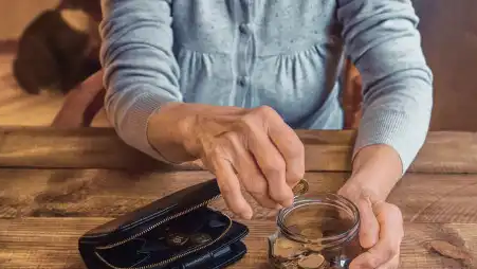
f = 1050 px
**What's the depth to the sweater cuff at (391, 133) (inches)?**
52.9 inches

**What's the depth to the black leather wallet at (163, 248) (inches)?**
44.1 inches

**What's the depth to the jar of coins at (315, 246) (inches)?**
43.4 inches

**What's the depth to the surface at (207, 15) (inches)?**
56.8 inches

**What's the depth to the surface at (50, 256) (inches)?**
46.2 inches

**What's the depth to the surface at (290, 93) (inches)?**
60.7 inches

